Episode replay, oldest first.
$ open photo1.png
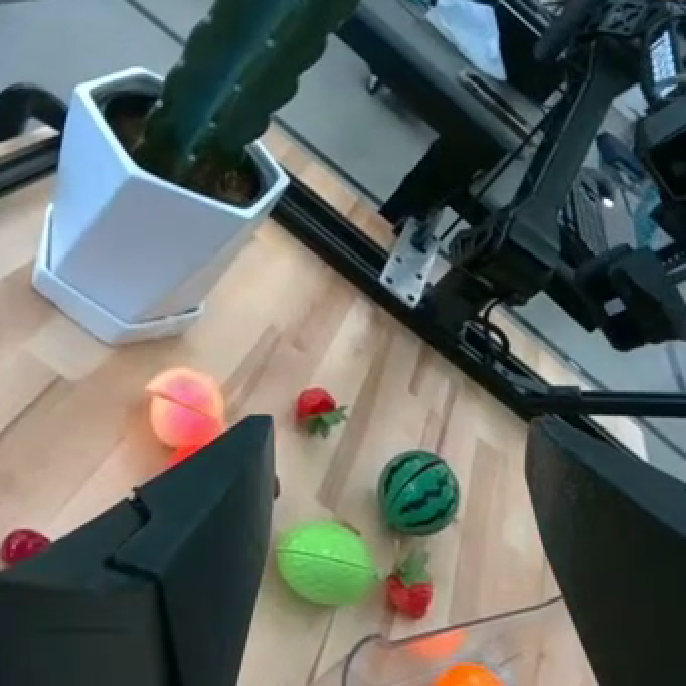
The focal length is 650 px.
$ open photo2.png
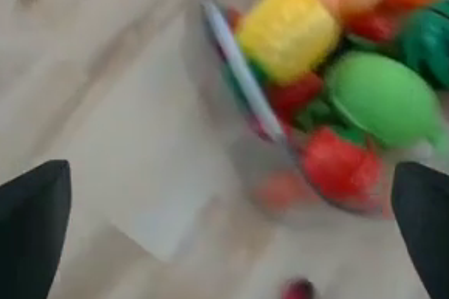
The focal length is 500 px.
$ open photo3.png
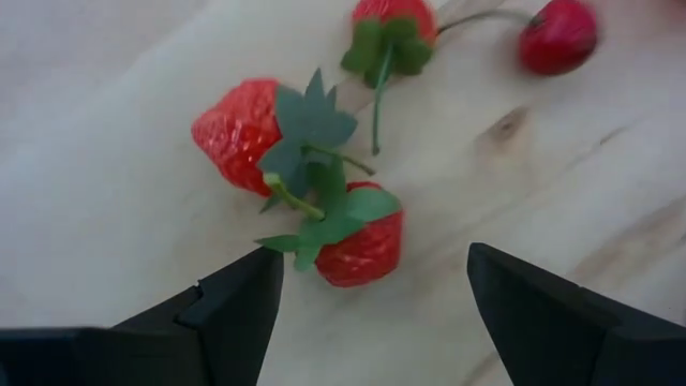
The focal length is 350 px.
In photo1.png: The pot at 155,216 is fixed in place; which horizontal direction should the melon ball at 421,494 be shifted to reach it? left
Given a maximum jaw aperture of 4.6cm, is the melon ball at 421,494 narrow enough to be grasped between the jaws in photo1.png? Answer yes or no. no
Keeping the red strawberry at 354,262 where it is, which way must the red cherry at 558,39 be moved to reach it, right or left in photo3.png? left
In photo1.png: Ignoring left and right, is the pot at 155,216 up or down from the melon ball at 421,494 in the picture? up
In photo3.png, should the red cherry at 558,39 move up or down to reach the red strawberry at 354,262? down
